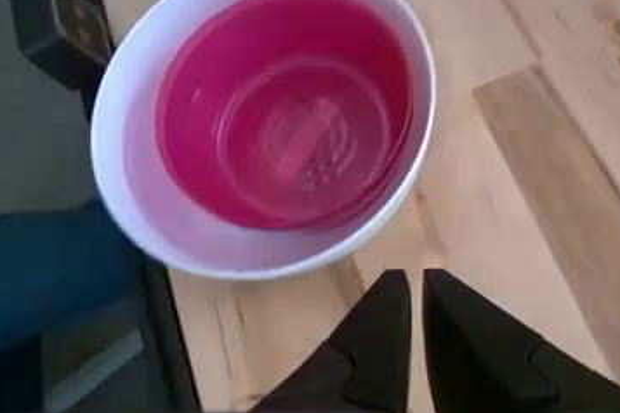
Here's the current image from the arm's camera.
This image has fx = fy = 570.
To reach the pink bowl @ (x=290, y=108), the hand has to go left.
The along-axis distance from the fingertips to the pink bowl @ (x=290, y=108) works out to 20.5cm.
